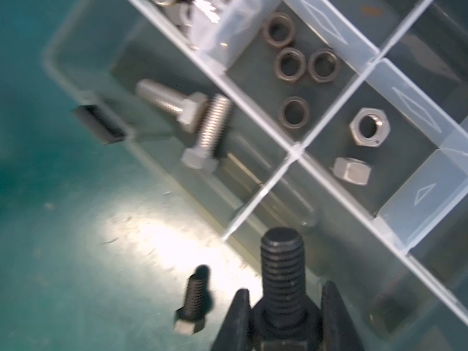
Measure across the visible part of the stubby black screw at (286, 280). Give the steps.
Physical span ≈ 1.3 cm
Edge pixels: (262, 282), (305, 279)
Apparent span = √((305 - 262)² + (282 - 279)²) = 43 px
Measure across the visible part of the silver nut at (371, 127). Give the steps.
Physical span ≈ 2.5 cm
Edge pixels: (349, 127), (389, 127)
Apparent span = 389 - 349 = 40 px
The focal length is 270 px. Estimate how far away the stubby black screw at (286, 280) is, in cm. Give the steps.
Depth = focal length · physical span / apparent span = 270 · 1.3 / 43 = 8.2 cm
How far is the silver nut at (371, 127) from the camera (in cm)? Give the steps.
Depth = focal length · physical span / apparent span = 270 · 2.5 / 40 = 16.9 cm
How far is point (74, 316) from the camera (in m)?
0.22
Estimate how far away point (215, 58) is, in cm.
16.1
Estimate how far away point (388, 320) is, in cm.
19.7
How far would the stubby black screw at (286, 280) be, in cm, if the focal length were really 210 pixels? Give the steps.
Depth = focal length · physical span / apparent span = 210 · 1.3 / 43 = 6.3 cm
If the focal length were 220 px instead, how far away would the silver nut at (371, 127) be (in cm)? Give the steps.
Depth = focal length · physical span / apparent span = 220 · 2.5 / 40 = 13.8 cm
